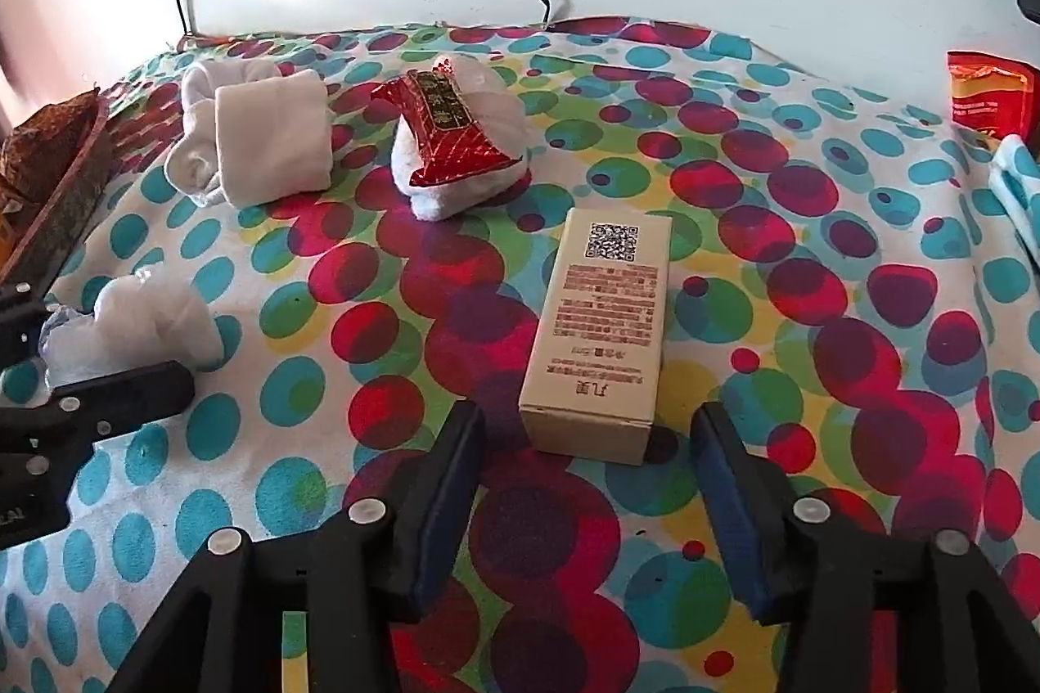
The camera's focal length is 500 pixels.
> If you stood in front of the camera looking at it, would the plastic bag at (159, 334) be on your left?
no
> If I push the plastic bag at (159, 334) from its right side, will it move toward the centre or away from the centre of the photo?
away from the centre
